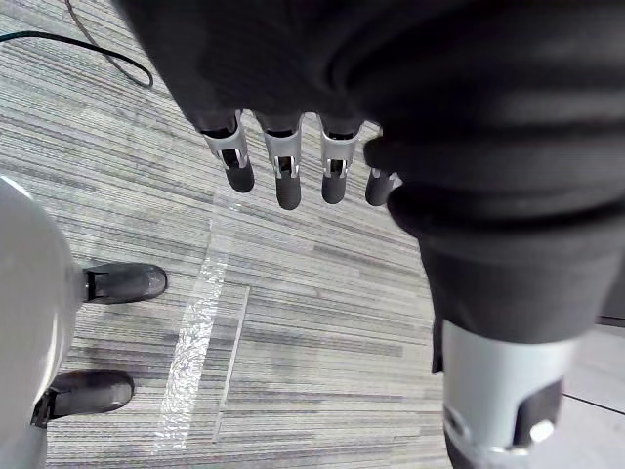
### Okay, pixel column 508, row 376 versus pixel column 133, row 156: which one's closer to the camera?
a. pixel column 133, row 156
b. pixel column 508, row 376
b

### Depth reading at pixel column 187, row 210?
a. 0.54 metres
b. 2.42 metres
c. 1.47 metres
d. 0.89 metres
a

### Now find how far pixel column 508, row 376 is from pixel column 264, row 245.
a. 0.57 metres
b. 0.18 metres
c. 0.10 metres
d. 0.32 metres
a

